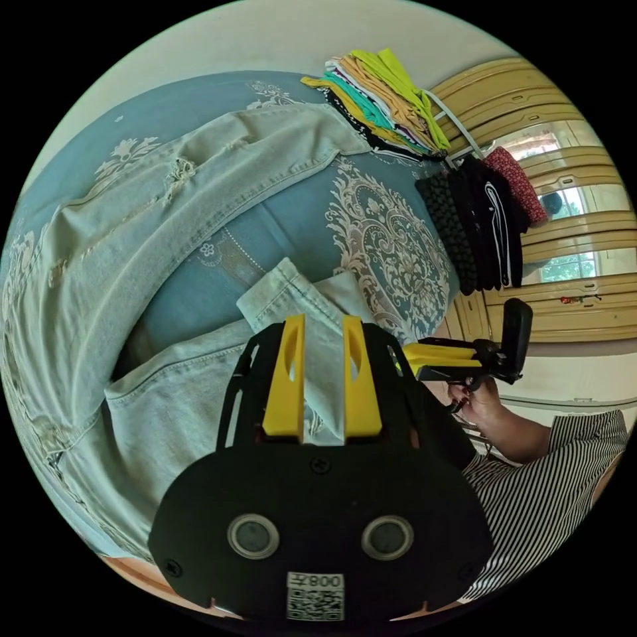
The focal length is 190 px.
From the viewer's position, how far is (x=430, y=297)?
0.65 m

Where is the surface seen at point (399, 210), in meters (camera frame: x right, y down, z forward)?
(0.299, -0.434, 0.597)

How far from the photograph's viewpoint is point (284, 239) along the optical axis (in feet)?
1.32

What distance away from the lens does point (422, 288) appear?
2.042 ft

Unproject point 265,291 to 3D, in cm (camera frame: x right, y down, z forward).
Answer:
(-11.0, -6.5, 35.7)

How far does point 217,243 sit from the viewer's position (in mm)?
336

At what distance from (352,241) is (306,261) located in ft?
0.53

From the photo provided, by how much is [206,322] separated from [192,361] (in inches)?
3.17

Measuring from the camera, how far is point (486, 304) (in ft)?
5.72

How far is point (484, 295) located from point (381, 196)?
6.834ft

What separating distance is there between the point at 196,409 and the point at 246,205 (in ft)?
1.48

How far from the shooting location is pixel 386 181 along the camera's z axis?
58.7cm

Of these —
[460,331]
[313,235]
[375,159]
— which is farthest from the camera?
[460,331]

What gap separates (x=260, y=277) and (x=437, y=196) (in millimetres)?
870

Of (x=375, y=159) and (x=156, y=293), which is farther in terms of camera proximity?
(x=375, y=159)

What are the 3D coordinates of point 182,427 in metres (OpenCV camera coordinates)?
(-0.276, 0.206, 0.277)

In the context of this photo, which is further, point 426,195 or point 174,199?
point 426,195

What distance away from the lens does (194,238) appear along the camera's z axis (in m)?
0.31

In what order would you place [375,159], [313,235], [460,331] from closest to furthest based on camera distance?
[313,235] → [375,159] → [460,331]

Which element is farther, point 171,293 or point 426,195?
point 426,195

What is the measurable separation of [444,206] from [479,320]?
2035 mm

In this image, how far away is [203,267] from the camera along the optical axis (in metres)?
0.32

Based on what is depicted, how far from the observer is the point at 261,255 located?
0.38 meters
